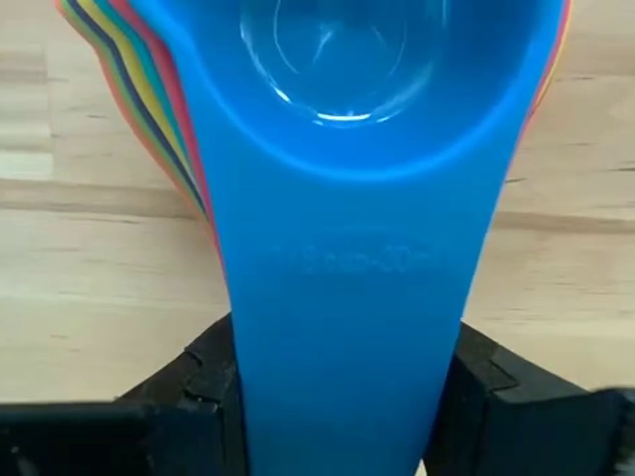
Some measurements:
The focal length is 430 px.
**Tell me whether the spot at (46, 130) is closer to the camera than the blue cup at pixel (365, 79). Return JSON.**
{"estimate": false}

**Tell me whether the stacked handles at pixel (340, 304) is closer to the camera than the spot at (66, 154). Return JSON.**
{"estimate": true}

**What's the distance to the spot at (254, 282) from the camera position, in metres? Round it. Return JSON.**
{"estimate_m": 0.06}

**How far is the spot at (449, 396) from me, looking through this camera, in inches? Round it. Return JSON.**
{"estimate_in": 3}

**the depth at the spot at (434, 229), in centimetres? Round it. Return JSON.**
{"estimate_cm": 6}

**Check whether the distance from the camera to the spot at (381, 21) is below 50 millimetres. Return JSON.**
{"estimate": false}

